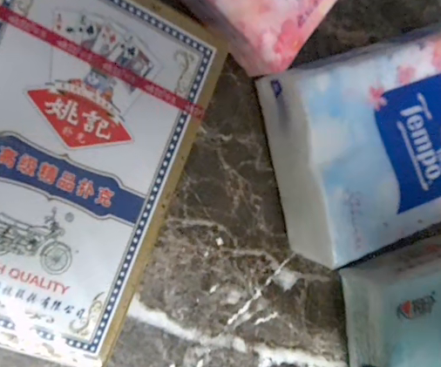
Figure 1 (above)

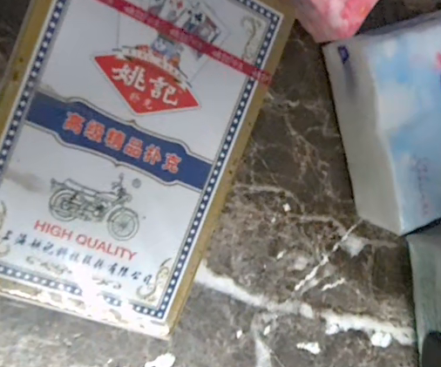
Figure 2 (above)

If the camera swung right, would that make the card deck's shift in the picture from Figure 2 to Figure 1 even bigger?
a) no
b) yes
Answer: b
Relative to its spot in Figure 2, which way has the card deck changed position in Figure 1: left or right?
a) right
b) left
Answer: b
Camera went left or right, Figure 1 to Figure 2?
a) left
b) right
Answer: a
